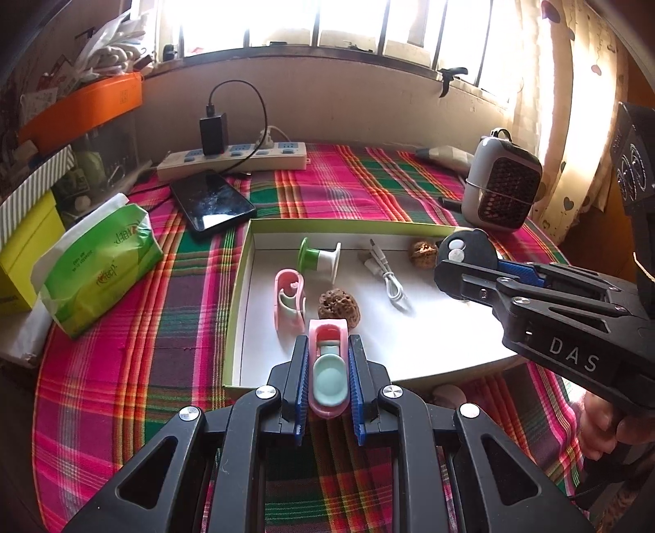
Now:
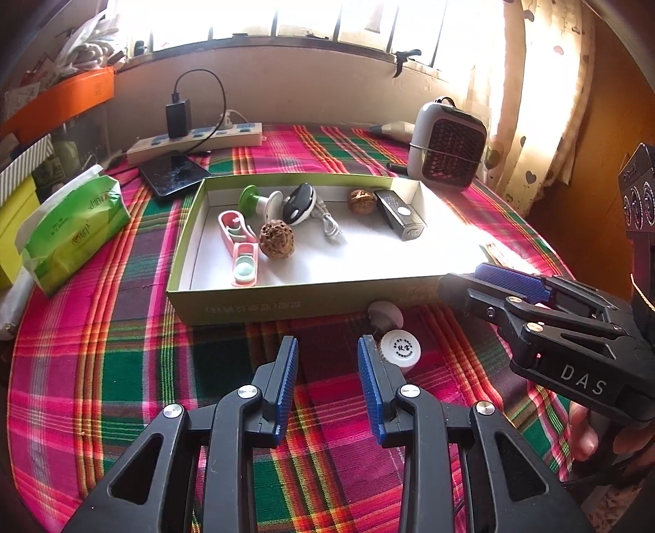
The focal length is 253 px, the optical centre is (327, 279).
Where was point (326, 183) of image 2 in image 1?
[385, 231]
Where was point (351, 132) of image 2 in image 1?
[397, 155]
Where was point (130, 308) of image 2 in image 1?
[170, 373]
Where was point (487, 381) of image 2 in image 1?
[527, 450]
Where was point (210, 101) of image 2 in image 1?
[248, 113]
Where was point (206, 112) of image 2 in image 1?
[242, 123]
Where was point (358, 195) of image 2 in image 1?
[422, 249]
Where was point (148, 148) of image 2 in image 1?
[181, 165]
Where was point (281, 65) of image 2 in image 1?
[324, 79]
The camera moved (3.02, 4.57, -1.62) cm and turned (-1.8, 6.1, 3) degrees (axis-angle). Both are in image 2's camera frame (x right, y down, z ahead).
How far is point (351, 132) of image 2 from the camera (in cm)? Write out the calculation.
Same point in image 1: (397, 155)
Lens distortion: too large to triangulate
Depth by eye: about 50.4 cm
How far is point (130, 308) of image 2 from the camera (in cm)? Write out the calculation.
Same point in image 1: (170, 373)
Lens distortion: too large to triangulate
Depth by eye: about 15.0 cm
